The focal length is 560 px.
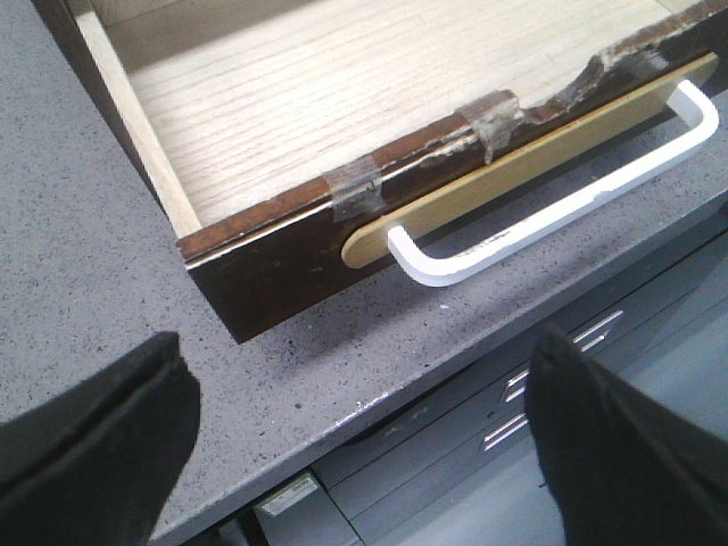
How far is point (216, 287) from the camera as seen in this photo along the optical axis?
0.660ft

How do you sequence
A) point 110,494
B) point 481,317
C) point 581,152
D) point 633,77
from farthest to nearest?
point 481,317 → point 581,152 → point 633,77 → point 110,494

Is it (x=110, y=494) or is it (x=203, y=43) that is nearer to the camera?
(x=110, y=494)

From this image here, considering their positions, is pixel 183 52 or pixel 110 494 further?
pixel 183 52

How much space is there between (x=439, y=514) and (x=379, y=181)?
106.3cm

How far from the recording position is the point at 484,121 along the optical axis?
0.210 meters

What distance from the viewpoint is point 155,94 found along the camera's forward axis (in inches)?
12.87

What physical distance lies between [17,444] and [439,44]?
309 mm

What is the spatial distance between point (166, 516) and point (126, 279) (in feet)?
0.536

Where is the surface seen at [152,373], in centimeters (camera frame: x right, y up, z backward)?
(-3.5, -2.1, -9.3)

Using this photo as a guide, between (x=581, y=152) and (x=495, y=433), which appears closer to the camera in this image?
(x=581, y=152)

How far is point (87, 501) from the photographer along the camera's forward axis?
75 mm

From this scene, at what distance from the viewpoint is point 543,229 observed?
22.8 cm

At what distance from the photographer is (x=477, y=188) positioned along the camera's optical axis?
0.234 m

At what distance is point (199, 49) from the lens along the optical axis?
0.344 m

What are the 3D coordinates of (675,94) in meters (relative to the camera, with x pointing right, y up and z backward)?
(0.144, 0.071, -0.260)

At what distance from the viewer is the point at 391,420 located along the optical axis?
1.476 ft

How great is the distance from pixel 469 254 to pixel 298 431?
0.590ft

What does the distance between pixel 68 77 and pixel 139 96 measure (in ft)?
0.833

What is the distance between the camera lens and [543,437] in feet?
0.346

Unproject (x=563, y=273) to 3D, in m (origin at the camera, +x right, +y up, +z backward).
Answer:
(0.134, -0.018, -0.379)

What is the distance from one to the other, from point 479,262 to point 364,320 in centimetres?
16.2

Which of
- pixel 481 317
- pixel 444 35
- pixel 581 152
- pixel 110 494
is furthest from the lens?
pixel 481 317
